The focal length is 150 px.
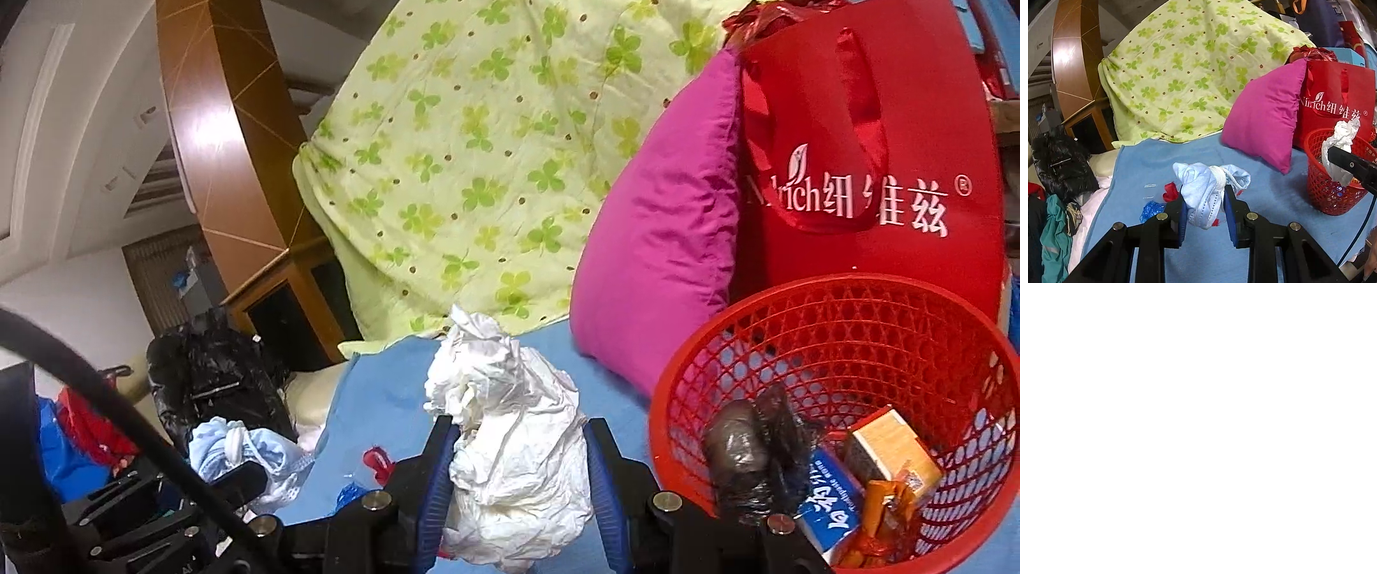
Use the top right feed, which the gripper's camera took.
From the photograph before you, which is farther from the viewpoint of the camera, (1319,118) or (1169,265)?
(1319,118)

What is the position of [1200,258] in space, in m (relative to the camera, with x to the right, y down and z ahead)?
(-0.006, 0.237, 0.226)

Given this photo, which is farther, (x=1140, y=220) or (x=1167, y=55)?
(x=1167, y=55)

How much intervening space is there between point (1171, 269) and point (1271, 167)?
405 millimetres

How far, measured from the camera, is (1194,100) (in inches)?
38.95

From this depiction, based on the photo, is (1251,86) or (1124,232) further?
(1251,86)

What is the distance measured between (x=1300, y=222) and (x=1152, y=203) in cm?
37.0

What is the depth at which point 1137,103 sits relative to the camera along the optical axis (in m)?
0.906

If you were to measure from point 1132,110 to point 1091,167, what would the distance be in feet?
1.515

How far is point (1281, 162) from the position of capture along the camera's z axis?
387mm

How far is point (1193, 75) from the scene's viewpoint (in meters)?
0.979

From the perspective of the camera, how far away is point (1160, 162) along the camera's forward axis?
24.89 inches

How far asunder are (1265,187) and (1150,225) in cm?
36.9

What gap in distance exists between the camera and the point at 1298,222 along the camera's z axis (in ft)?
0.762

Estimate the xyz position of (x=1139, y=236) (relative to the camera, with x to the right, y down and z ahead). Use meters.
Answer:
(-0.034, 0.050, 0.061)

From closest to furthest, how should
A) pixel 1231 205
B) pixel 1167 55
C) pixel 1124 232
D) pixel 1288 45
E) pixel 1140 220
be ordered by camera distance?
pixel 1124 232 → pixel 1231 205 → pixel 1140 220 → pixel 1288 45 → pixel 1167 55

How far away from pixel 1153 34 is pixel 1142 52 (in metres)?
0.182

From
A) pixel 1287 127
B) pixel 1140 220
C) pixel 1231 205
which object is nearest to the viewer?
pixel 1231 205

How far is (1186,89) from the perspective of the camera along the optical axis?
99.6 centimetres

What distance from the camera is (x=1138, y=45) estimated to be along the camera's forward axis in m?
0.869

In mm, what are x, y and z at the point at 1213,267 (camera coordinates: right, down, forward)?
(21, 240, 201)

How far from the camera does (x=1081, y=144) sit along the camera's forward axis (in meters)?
0.762

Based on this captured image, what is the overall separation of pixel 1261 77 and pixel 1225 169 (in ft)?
1.795
